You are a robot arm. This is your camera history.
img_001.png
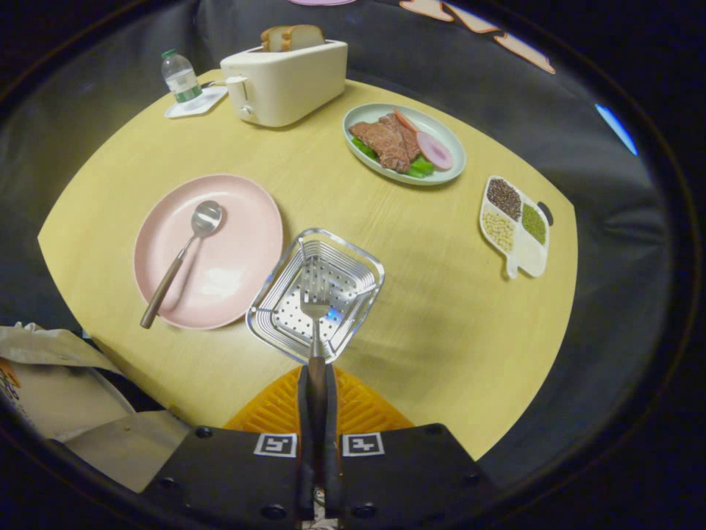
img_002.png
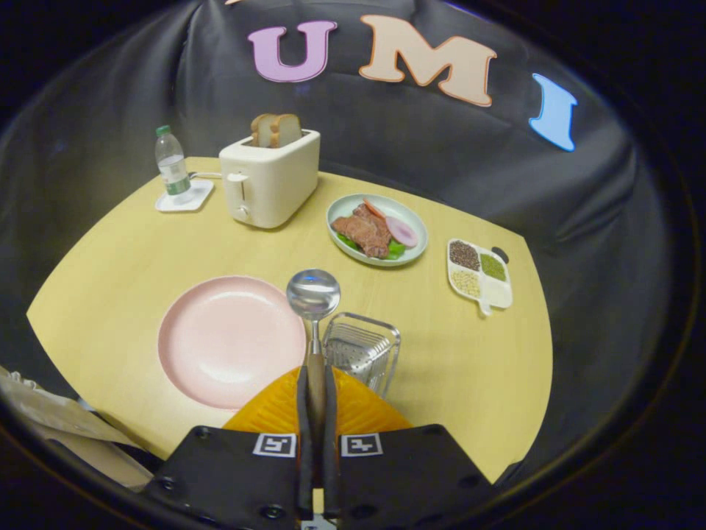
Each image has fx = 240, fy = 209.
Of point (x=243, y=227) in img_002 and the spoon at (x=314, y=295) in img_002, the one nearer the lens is the spoon at (x=314, y=295) in img_002.
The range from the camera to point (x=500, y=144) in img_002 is 18 in.
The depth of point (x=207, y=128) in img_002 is 24 in.
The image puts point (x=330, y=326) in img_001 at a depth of 10 in.
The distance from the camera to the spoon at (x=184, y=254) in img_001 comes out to 10 in.
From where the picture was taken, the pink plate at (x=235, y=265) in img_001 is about 11 in away.
